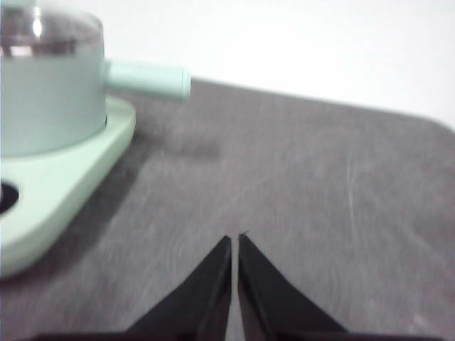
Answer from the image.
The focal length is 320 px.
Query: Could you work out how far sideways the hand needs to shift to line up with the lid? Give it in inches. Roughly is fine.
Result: left: 7 in
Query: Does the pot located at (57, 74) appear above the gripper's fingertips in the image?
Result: yes
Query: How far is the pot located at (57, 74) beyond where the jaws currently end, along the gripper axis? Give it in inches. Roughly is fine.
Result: 6 in
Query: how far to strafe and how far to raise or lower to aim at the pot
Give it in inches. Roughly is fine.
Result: left: 5 in; up: 2 in
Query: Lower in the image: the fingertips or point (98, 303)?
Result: point (98, 303)
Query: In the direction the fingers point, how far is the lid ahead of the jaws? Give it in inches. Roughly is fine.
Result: 9 in
